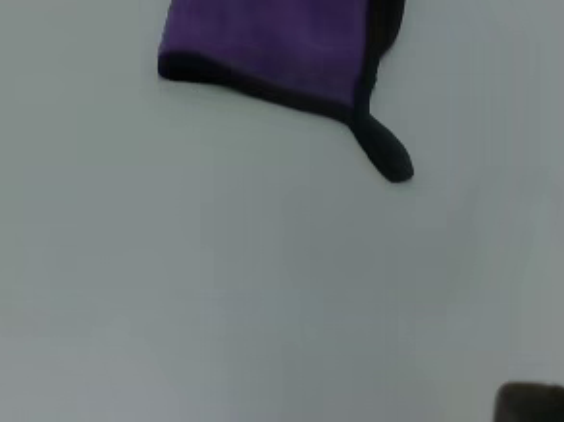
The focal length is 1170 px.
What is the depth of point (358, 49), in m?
0.573
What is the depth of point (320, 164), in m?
0.560
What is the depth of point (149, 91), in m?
0.582
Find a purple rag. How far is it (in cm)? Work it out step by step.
Location: (287, 4)
Opposite edges: (171, 1), (384, 53)
Span in the image = sqrt((384 - 171)^2 + (53 - 1)^2) = 219 px
Actual span: about 10.9 cm
Depth = focal length * actual span / span in the image = 1170 * 10.9 / 219 = 58.2 cm
